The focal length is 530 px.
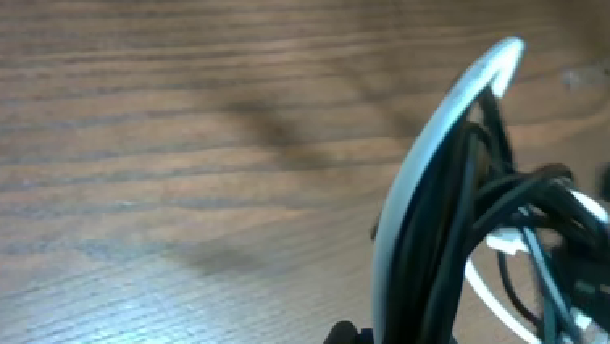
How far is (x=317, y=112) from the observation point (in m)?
0.28

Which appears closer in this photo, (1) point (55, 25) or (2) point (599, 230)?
(2) point (599, 230)

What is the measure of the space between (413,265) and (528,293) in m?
0.29

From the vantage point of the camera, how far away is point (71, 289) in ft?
0.80

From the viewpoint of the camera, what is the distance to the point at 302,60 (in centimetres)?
27.8

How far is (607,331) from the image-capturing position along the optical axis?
0.15 m

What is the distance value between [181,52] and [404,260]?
7.66 inches

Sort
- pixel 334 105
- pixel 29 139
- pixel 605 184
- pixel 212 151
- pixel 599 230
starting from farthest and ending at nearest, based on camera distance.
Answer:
pixel 334 105
pixel 212 151
pixel 29 139
pixel 605 184
pixel 599 230

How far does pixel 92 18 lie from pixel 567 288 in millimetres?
220

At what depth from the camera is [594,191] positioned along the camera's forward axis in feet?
1.19

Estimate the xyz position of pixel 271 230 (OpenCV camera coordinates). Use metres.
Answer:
(-0.016, 0.030, 0.276)

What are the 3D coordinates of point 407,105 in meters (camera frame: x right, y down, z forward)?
(0.060, -0.039, 0.301)

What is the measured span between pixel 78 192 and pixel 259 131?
0.276 feet

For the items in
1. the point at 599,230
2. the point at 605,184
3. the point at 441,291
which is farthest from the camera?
the point at 605,184

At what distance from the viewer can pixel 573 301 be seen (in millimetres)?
151

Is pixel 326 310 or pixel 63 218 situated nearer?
pixel 63 218

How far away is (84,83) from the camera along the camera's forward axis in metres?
0.24

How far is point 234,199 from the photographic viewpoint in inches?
10.56

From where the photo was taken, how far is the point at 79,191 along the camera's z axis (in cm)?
24.5

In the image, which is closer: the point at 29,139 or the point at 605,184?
the point at 605,184

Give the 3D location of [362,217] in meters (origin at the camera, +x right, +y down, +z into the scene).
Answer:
(0.033, 0.025, 0.293)

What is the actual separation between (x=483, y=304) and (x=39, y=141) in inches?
10.29

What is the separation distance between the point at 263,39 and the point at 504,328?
239 mm
